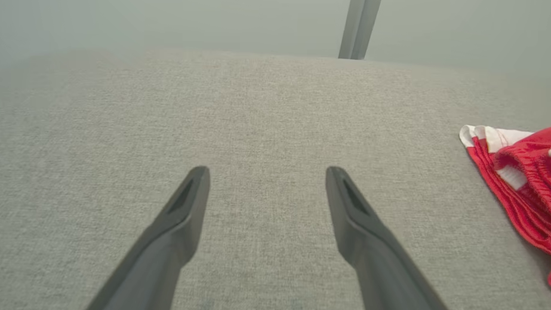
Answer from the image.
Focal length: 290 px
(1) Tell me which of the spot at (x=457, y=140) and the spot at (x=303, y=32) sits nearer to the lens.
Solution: spot at (x=457, y=140)
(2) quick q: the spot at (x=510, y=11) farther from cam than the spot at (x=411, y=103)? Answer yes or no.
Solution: Yes
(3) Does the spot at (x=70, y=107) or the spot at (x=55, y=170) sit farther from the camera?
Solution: spot at (x=70, y=107)
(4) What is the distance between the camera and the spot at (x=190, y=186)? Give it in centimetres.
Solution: 9.7
